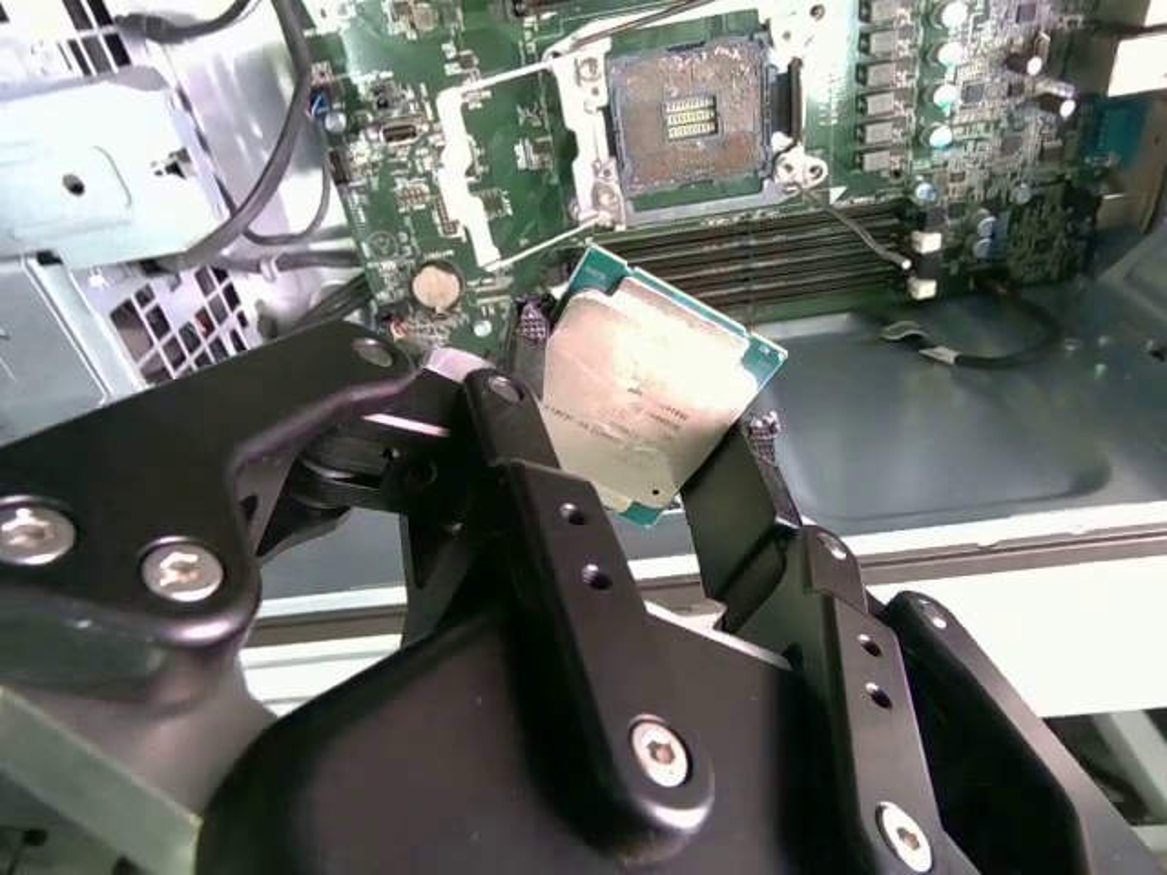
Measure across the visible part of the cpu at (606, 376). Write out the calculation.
Real size ≈ 4.2 cm
Endpoints: (545, 341), (717, 440)
Apparent size = √((717 − 545)² + (440 − 341)²) = 198 px
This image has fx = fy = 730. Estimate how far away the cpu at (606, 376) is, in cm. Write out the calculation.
Distance from the camera = focal length × real size / apparent size = 730 × 4.2 / 198 = 15.5 cm
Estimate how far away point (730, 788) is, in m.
0.07
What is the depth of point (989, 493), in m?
0.22
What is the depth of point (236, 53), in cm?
27.6
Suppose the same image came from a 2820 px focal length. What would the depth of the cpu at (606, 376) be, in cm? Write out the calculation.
Distance from the camera = focal length × real size / apparent size = 2820 × 4.2 / 198 = 59.8 cm
